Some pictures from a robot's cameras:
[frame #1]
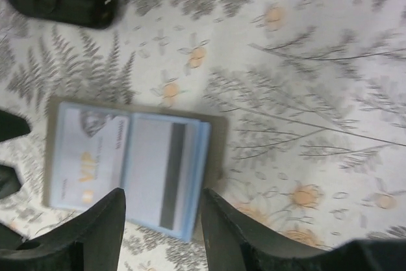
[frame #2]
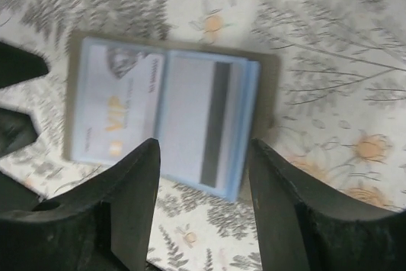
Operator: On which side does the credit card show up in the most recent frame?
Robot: Left.
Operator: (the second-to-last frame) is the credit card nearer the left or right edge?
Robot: Left.
